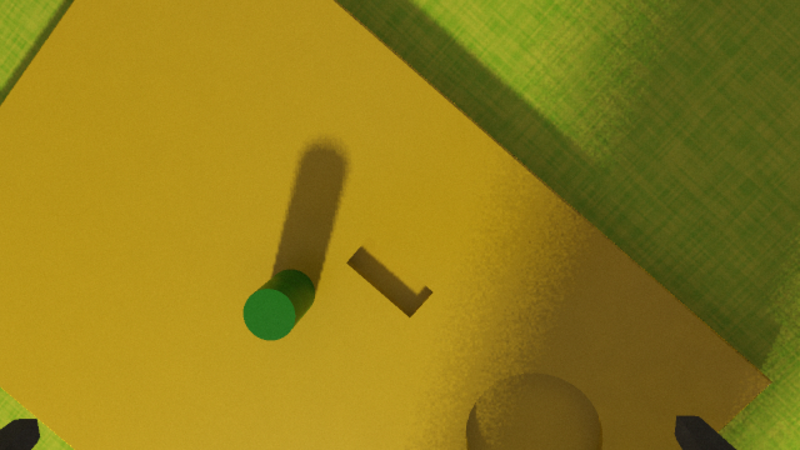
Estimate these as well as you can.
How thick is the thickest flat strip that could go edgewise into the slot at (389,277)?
1.0 centimeters
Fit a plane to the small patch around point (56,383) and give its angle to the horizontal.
0°
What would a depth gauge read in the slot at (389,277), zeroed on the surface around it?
0.4 centimeters
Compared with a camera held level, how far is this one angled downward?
79°
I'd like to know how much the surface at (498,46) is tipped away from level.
0°
